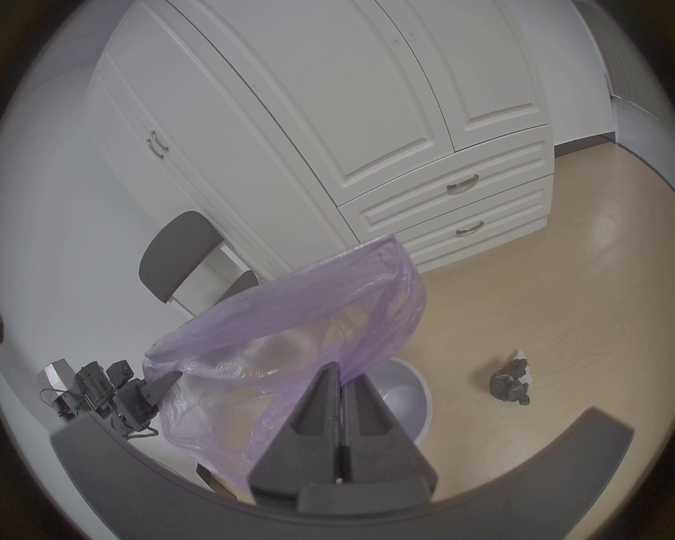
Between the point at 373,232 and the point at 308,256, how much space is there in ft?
0.93

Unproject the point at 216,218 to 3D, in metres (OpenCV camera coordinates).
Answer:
(-0.486, -0.210, 0.636)

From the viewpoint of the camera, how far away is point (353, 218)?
601 millimetres

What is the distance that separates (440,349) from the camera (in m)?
0.53

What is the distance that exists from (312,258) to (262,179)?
35.9 cm

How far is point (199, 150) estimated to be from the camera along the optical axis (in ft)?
1.45

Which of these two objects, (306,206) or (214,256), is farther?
(214,256)

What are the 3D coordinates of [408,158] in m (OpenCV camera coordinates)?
(0.200, -0.318, 0.445)

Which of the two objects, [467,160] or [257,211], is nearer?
[467,160]

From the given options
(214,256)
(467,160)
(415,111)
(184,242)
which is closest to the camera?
(415,111)

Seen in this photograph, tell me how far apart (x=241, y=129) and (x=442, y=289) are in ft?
2.90

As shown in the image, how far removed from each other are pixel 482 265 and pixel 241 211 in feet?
3.14

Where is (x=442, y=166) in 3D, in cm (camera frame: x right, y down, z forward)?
(30.5, -30.2, 44.2)

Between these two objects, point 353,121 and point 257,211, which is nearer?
point 353,121

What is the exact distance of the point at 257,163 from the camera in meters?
0.48

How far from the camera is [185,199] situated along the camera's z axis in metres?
0.57

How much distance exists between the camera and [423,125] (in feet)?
1.23

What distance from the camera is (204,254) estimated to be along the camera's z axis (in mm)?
627

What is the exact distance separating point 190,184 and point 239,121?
32.1 centimetres

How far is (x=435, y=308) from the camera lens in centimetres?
63.1

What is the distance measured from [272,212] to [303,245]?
6.77 inches

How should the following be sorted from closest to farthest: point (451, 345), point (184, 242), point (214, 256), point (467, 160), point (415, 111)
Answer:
point (415, 111), point (467, 160), point (451, 345), point (184, 242), point (214, 256)

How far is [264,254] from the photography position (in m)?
0.75
